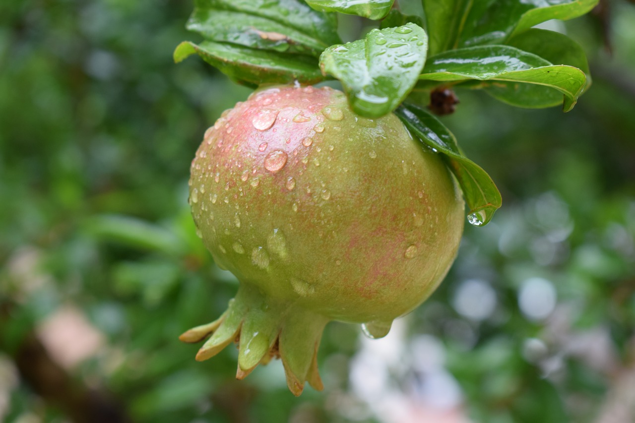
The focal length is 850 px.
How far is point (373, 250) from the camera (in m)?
0.205
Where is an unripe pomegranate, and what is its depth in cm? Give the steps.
Position in the image: (318, 223)
Edges: (244, 376), (356, 117)
Span in the image = sqrt((356 - 244)**2 + (376 - 117)**2) = 282 px
Physical span ~ 6.9 cm
Distance = focal length * physical span / span in the image = 850 * 6.9 / 282 = 20.8 cm
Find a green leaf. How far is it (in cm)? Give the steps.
Position in the image: (507, 71)
Edges: (429, 60), (585, 83)
Span in the image = sqrt((585 - 429)**2 + (83 - 60)**2) = 158 px
Physical span ~ 3.8 cm
Distance = focal length * physical span / span in the image = 850 * 3.8 / 158 = 20.4 cm
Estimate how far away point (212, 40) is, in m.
0.237
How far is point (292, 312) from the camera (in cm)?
22.9
